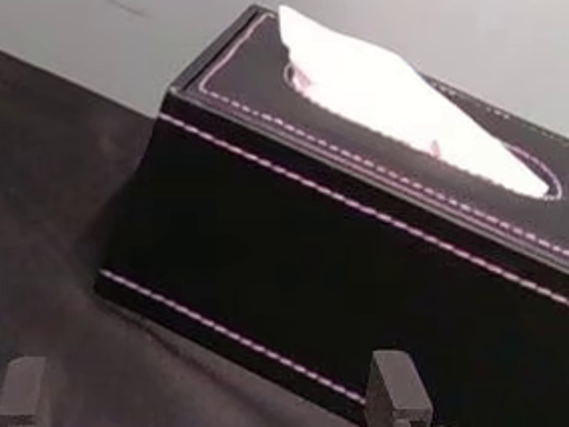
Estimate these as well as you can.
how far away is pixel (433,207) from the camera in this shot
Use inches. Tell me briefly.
The distance between the lens and pixel (433,207) is 10.5in.
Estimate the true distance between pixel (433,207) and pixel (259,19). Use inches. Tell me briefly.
The estimated distance from pixel (259,19) to pixel (433,207) is 5.3in.
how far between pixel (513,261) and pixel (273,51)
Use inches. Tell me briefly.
The distance of pixel (513,261) from pixel (273,51) is about 5.0in.
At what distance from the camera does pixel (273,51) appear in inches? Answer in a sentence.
From where the picture was taken, pixel (273,51) is about 12.9in away.
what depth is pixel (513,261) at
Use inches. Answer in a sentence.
From the look of it, pixel (513,261) is 10.5in from the camera.
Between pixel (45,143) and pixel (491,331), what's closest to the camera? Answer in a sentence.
Between pixel (45,143) and pixel (491,331), the one that comes first in depth is pixel (491,331).
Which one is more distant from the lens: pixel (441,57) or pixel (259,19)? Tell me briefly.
For pixel (441,57) versus pixel (259,19), the deeper object is pixel (441,57).
